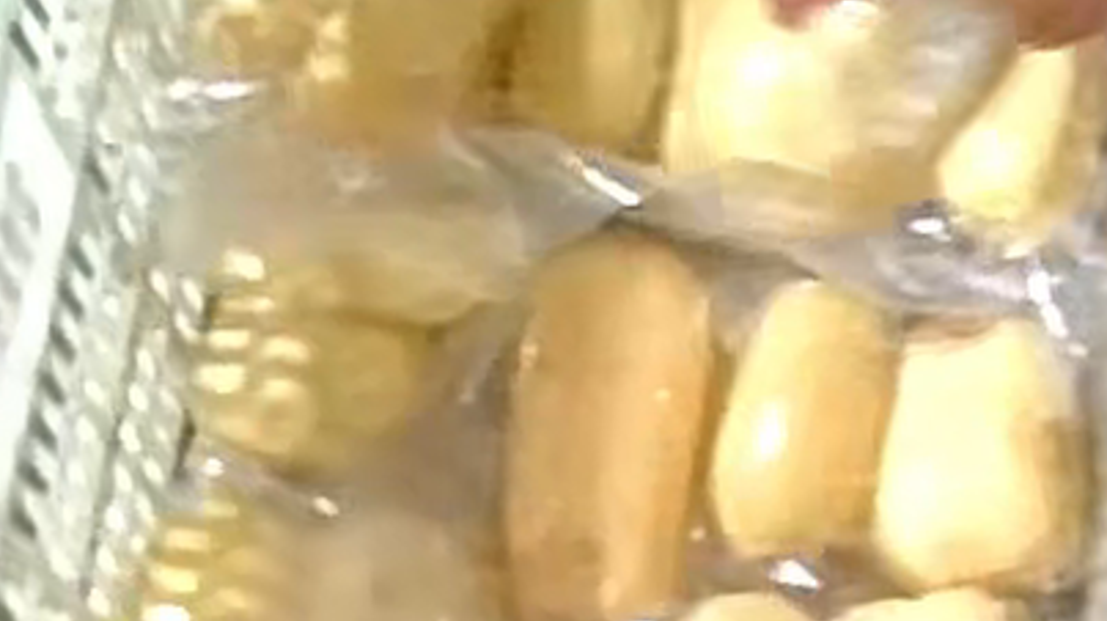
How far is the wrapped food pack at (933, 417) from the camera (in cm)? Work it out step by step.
Edge pixels: (706, 474), (1091, 474)
Actual size ≈ 14.9 cm
Size in pixels = 1091 - 706 = 385 px
Focal length ≈ 2200 px
Depth = focal length · actual size / size in pixels = 2200 · 14.9 / 385 = 85.1 cm
